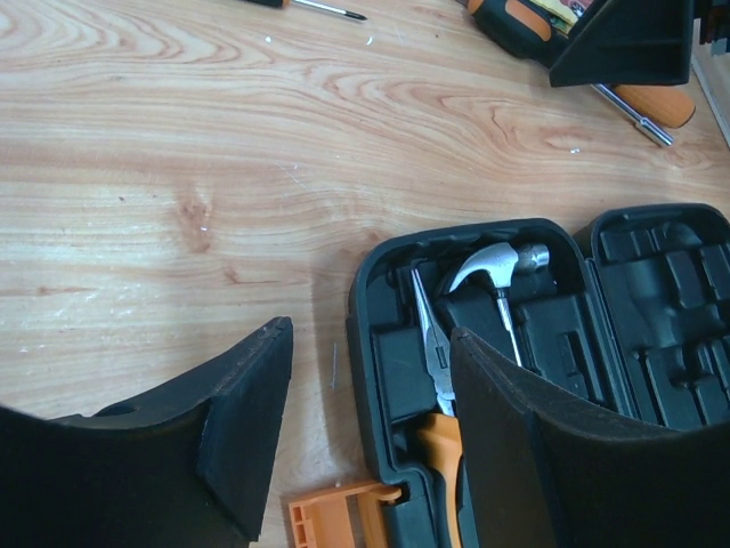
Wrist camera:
Question: Determine how far the end effector tips are from the orange-handled pliers at (x=439, y=440). Round it.
Answer: approx. 8 cm

